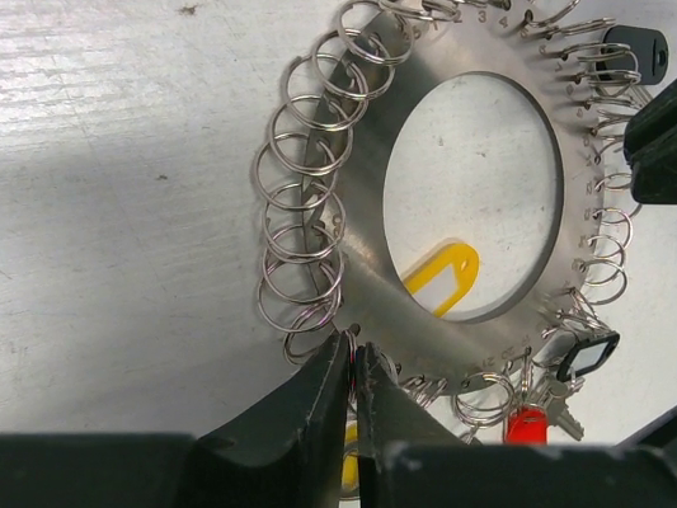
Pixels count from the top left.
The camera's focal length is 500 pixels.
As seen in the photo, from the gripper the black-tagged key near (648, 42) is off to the right.
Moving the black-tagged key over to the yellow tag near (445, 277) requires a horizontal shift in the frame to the left.
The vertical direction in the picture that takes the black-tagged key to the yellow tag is down.
